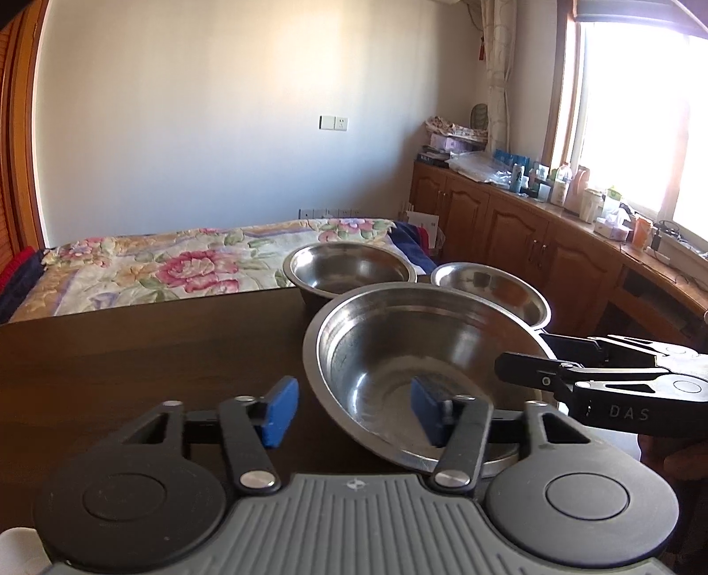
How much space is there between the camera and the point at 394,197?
211.4 cm

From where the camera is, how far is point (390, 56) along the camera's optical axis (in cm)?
157.3

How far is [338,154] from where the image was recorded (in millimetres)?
1840

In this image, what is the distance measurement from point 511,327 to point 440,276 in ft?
0.386

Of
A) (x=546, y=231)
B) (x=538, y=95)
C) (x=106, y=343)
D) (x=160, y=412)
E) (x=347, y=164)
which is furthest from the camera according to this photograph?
(x=347, y=164)

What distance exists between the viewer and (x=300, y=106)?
1.605 metres

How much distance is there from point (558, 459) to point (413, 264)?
1064 millimetres

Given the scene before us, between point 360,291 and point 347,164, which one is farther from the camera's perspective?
point 347,164

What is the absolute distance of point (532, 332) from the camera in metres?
0.225

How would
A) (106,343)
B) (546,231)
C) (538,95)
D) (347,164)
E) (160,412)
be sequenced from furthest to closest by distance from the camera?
(347,164) → (538,95) → (546,231) → (106,343) → (160,412)

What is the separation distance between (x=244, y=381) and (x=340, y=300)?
3.78 inches

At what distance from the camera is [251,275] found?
3.001ft

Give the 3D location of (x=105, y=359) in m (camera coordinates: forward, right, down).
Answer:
(0.221, -0.220, 0.046)

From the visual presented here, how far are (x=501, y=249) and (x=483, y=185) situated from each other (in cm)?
33.7

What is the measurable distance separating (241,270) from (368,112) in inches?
55.53

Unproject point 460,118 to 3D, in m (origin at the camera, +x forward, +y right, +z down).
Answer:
(1.916, 0.701, -1.291)

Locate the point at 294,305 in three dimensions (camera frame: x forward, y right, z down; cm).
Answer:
(32.5, -6.3, -0.1)

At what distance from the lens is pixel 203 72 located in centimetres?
129.7

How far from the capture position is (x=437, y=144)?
179.8cm

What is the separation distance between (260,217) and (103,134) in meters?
1.152

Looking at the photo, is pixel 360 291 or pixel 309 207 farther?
pixel 309 207

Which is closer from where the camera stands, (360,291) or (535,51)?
(360,291)

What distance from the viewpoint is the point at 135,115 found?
1267 mm
